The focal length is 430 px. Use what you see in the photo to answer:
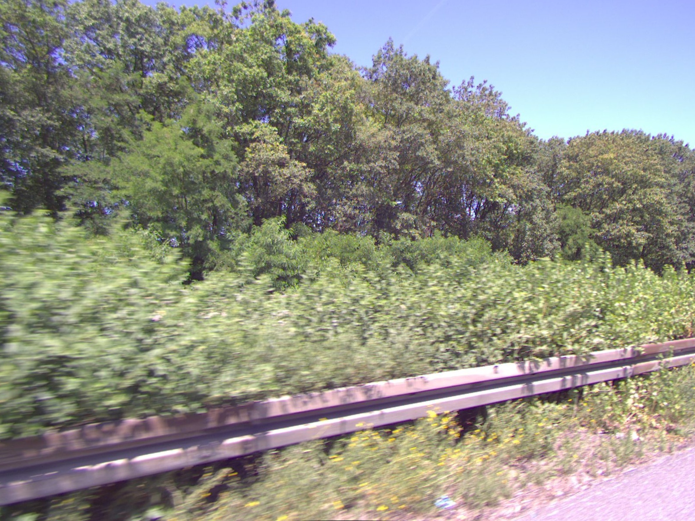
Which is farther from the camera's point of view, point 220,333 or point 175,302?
point 220,333

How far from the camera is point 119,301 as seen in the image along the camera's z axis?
2.19 metres

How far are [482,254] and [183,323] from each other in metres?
35.0

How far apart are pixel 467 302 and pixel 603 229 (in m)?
55.0

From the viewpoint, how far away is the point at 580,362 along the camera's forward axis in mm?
4031

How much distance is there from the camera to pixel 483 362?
3436 millimetres

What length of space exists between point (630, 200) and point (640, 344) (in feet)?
178

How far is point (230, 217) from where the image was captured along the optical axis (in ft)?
103

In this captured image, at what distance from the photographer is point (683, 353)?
5014 millimetres

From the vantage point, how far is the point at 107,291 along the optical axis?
2091mm

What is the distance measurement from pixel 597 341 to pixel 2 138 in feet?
124

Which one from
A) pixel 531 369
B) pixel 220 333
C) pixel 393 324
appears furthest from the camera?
pixel 531 369

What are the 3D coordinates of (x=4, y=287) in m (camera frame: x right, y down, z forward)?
(-1.86, 0.14, 2.33)

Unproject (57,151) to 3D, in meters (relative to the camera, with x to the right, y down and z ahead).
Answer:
(-22.21, -8.00, 32.86)

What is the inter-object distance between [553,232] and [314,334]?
51.5 m

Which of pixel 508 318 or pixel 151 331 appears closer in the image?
pixel 151 331

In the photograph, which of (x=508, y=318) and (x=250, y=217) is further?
(x=250, y=217)

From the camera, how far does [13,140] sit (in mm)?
32563

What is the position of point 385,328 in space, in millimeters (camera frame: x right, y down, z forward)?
(351, 609, 3991)

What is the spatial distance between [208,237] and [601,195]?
52337mm

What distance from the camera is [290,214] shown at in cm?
3703

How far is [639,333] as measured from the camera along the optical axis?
4.26m

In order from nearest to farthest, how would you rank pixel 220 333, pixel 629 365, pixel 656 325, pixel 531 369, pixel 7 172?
pixel 220 333 → pixel 531 369 → pixel 629 365 → pixel 656 325 → pixel 7 172
